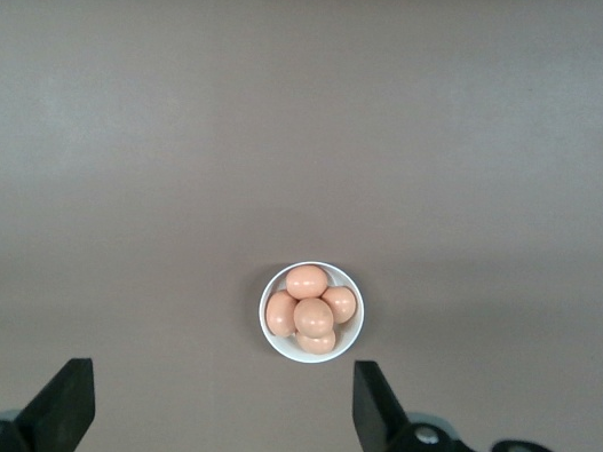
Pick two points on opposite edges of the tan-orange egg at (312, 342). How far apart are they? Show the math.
Physical span ≈ 4.0 cm
Edges: (299, 343), (334, 342)
Span in the image = √((334 - 299)² + (343 - 342)²) = 35 px
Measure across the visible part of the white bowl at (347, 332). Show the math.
Physical span ≈ 12.0 cm
Edges: (259, 312), (363, 312)
Span in the image = 363 - 259 = 104 px
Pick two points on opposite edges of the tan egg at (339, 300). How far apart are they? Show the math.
Physical span ≈ 3.9 cm
Edges: (332, 287), (350, 318)
Span in the image = √((350 - 332)² + (318 - 287)²) = 36 px
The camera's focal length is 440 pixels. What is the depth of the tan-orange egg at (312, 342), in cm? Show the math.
Distance from the camera = focal length × physical span / span in the image = 440 × 4.0 / 35 = 50.3 cm
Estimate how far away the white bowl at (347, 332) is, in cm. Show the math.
Distance from the camera = focal length × physical span / span in the image = 440 × 12.0 / 104 = 50.8 cm
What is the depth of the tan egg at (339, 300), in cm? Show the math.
Distance from the camera = focal length × physical span / span in the image = 440 × 3.9 / 36 = 47.7 cm
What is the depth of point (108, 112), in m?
0.538
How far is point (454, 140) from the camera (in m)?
0.525
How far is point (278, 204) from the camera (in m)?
0.540
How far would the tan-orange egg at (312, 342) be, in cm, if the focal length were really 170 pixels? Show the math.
Distance from the camera = focal length × physical span / span in the image = 170 × 4.0 / 35 = 19.4 cm
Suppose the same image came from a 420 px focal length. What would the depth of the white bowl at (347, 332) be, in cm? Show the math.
Distance from the camera = focal length × physical span / span in the image = 420 × 12.0 / 104 = 48.5 cm
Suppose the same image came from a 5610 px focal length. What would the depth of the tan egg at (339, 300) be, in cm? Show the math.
Distance from the camera = focal length × physical span / span in the image = 5610 × 3.9 / 36 = 607.8 cm
